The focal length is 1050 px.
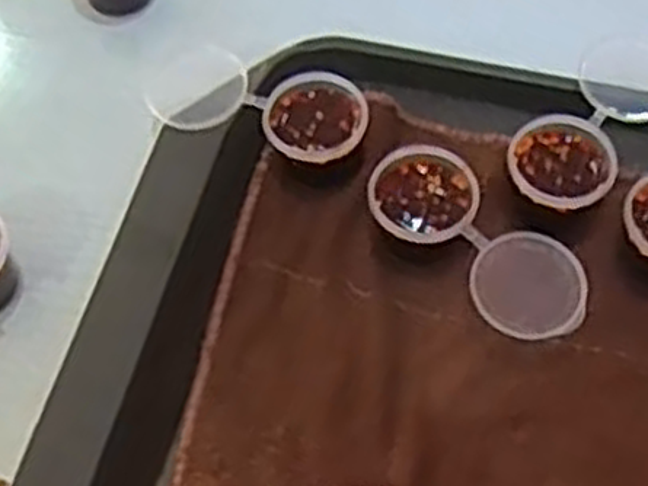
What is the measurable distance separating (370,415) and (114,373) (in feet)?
0.292

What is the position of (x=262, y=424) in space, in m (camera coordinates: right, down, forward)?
(-0.021, 0.063, 0.366)

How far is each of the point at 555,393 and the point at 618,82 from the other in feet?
0.407

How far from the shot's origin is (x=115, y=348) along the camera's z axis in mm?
362

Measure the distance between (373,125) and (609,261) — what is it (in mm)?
105

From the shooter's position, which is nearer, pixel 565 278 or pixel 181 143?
pixel 565 278

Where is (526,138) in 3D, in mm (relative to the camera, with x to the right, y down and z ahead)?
(76, -39, 393)

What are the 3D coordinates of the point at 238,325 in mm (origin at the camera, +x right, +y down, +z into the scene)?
(-32, 30, 387)

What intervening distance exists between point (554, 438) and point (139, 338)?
14.7cm

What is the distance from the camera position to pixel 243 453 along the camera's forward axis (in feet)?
1.189

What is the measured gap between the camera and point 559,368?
37.3cm

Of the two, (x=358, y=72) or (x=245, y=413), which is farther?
(x=358, y=72)

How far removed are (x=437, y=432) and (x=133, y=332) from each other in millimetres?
111

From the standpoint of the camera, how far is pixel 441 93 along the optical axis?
1.425ft

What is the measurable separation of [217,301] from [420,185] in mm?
87

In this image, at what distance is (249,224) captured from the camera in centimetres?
40.4

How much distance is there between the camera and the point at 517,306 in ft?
1.184

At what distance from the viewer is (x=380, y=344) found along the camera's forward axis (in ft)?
1.243

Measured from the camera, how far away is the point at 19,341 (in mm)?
397

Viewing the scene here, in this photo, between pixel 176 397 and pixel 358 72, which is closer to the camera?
pixel 176 397

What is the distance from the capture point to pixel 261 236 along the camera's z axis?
0.403m
